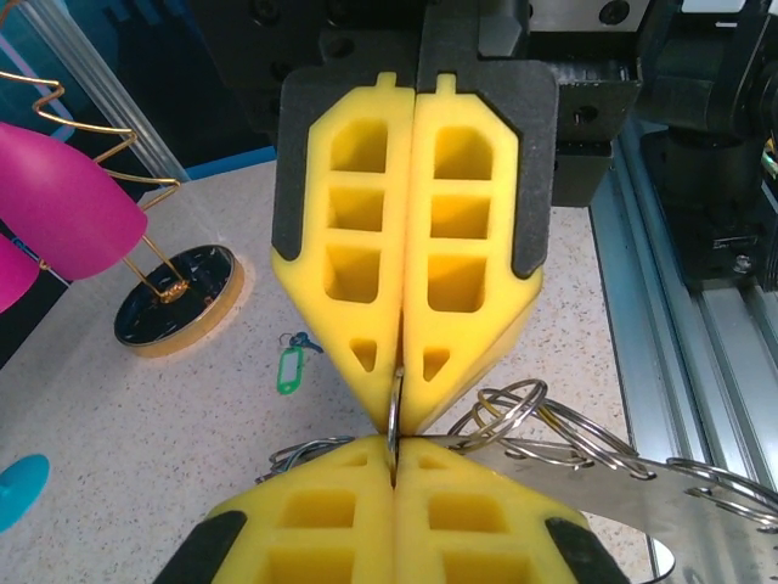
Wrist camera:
To narrow the gripper's gap from the green-headed key near [289, 368], is a move to the left or to the right needed?
Answer:
left
Is it true that advancing the gripper 0.6 m would make its fingertips overshoot the green-headed key near [289, 368]? Return a boolean.
Answer:
true
Seen in this image, does the gripper lie left or right of the small dark key near [305, 343]?
Answer:
right
Picture the gripper moving 0.59 m forward the way it points: would its fingertips end up short of the small dark key near [305, 343]? Return a boolean.
Answer:
false
